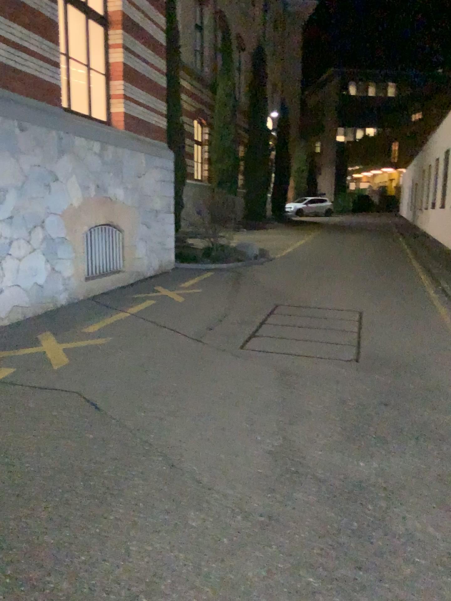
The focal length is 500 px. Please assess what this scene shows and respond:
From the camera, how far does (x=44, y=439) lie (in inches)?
123

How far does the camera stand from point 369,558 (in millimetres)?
2158

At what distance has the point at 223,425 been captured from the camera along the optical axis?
3.38 metres

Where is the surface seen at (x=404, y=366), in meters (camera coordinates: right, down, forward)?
(1.63, 0.66, 4.52)

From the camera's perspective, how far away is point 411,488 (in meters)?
2.69

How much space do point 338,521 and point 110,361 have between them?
271cm

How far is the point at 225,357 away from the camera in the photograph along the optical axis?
4770 millimetres

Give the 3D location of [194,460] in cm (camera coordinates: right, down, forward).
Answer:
(-17, 98, 292)

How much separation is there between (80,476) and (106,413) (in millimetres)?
798

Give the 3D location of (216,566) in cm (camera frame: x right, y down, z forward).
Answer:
(-4, 115, 211)

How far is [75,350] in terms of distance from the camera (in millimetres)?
4871

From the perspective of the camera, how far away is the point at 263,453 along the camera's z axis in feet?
9.91

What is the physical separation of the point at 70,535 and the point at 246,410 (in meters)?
1.62

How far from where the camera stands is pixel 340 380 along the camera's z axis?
4.22m

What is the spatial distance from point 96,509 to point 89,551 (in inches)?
11.4

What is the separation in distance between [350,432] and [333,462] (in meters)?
0.43

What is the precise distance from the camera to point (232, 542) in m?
2.24
